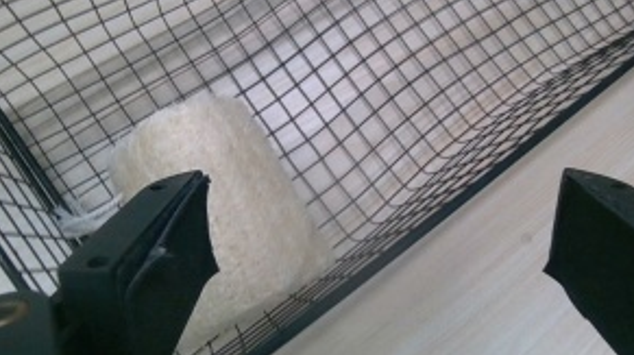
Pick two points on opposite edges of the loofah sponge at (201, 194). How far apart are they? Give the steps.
True size ≈ 7.9 cm
Opposite edges: (158, 111), (261, 310)
Size in pixels = sqrt((261 - 158)^2 + (310 - 111)^2) = 224 px
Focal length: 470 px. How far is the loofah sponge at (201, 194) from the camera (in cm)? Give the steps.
Distance from the camera = focal length * true size / size in pixels = 470 * 7.9 / 224 = 16.6 cm
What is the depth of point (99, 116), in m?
0.22
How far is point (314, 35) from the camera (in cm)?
25.1
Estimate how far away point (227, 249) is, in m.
0.15
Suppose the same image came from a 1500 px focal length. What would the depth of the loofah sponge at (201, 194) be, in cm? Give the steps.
Distance from the camera = focal length * true size / size in pixels = 1500 * 7.9 / 224 = 52.9 cm
